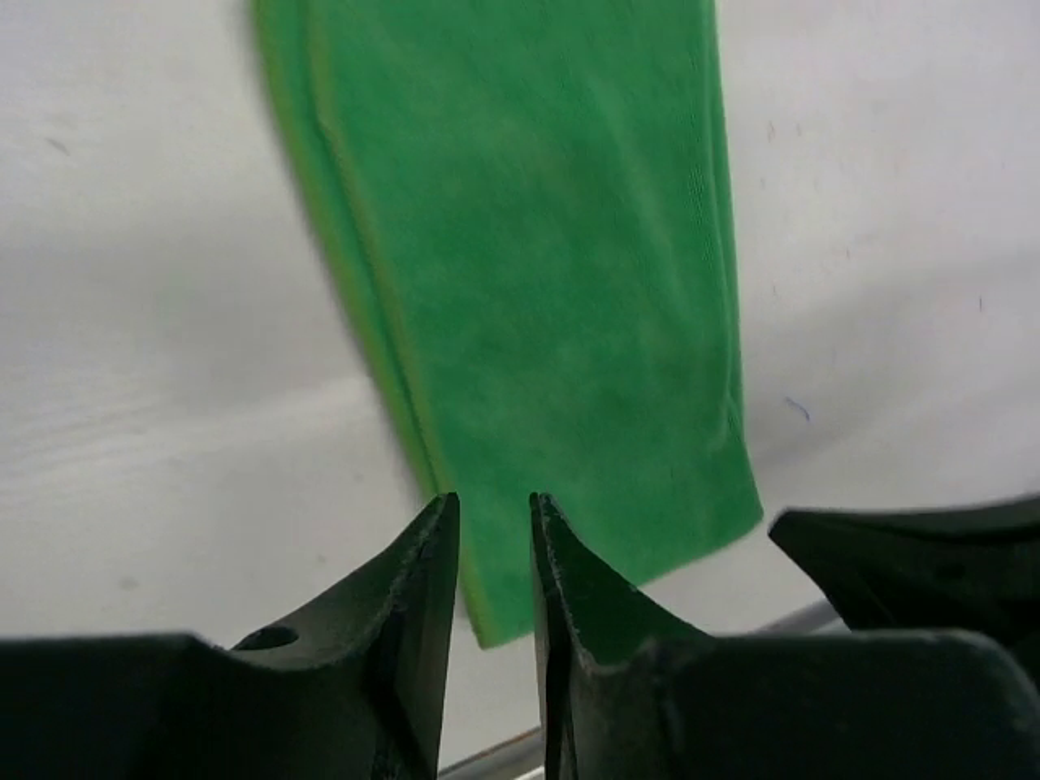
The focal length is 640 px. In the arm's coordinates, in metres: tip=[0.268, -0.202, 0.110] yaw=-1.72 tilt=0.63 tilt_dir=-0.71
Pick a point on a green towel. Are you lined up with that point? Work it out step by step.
Green towel: at (511, 166)
Going straight down, the gripper lands at: (414, 389)
Offset right in the picture ≈ 0.039 m
Offset up in the picture ≈ 0.076 m
Picture right, in the arm's axes = (cos(yaw), sin(yaw)) = (cos(-1.72), sin(-1.72)) = (-0.149, -0.989)
Picture up, in the arm's axes = (-sin(yaw), cos(yaw)) = (0.989, -0.149)
Move = offset right × picture right + offset up × picture up = 0.039 × (-0.149, -0.989) + 0.076 × (0.989, -0.149) = (0.069, -0.050) m
Goal = tip + move = (0.268, -0.202) + (0.069, -0.050) = (0.337, -0.252) m
Distance to move = √(0.069² + (-0.050)²) = 0.085 m
Lined up (within 0.02 m)? 0.085 ≥ 0.02, so no
